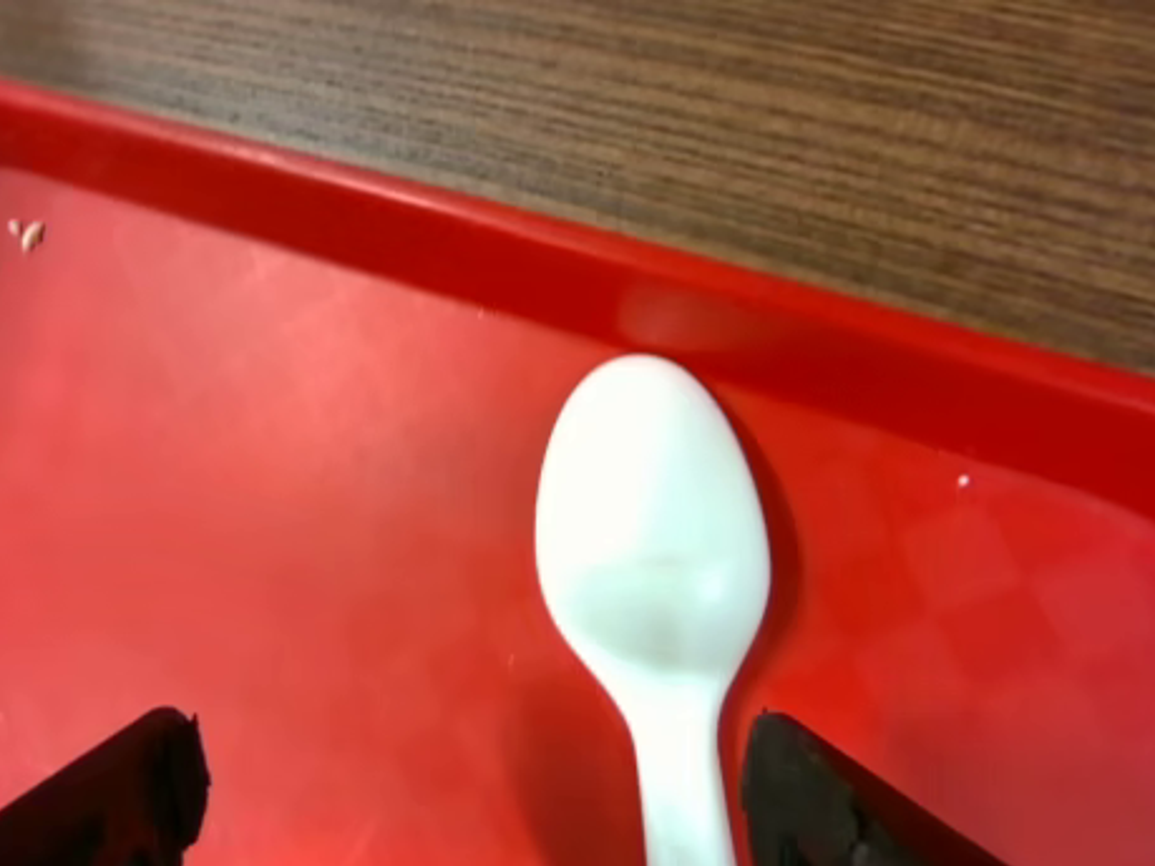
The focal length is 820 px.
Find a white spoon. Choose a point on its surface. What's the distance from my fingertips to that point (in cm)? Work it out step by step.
Where the fingertips would meet: pixel (466, 751), depth ≈ 9.5 cm
White spoon: pixel (652, 529), depth ≈ 12.1 cm
Ahead = object depth - fingertip depth = 12.1 - 9.5 = 2.6 cm
Right of the fingertips ≈ 2.8 cm
Down from the fingertips ≈ -2.3 cm
Distance = √(ahead² + right² + down²) = √(2.6² + 2.8² + (-2.3)²) = 4.5 cm
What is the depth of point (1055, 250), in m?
0.114
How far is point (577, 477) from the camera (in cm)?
12.5
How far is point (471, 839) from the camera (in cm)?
13.7
